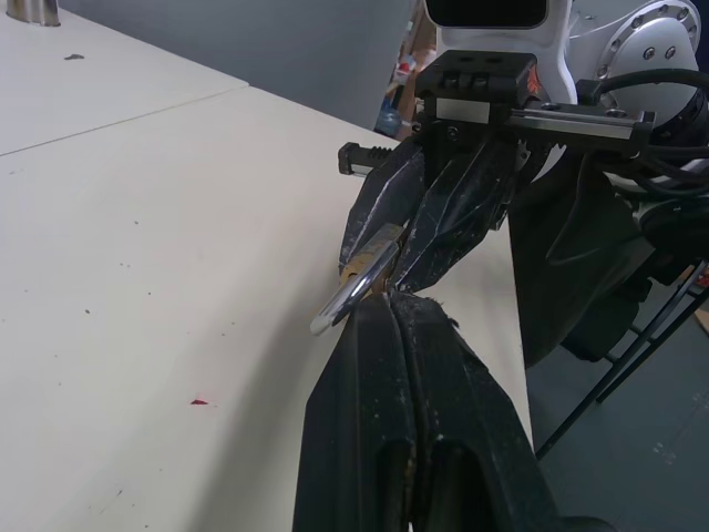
Given the shackle near 349,293 and the point at 247,325, the farther one from the lens is the point at 247,325.
Given the point at 468,75 and the point at 224,429, the farther one from the lens is the point at 224,429.
Given the point at 669,65 and the point at 127,116, the farther one from the lens is the point at 127,116.
Given the point at 273,360 and the point at 218,480, the farther one from the lens is the point at 273,360.
The estimated distance from the shackle near 349,293 to the point at 224,429 is 11.1 centimetres.
The distance from the point at 273,360 to the point at 247,325 is 2.7 centimetres.
